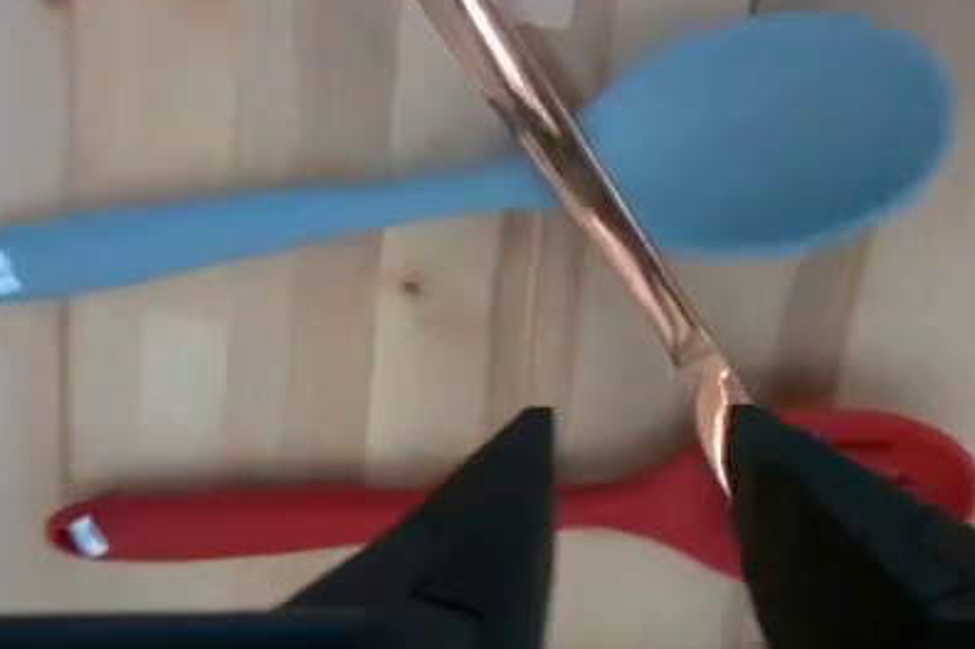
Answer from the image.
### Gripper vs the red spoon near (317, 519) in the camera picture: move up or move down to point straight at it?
Down, toward the red spoon near (317, 519).

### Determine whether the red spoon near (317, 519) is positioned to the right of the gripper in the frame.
No.

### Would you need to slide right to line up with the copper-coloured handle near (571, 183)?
No.

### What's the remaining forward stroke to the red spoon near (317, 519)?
105 mm in the pointing direction.

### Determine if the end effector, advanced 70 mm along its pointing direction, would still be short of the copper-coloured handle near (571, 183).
Yes.

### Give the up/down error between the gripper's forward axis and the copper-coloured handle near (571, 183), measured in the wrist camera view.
Moving 15 mm up aligns it.

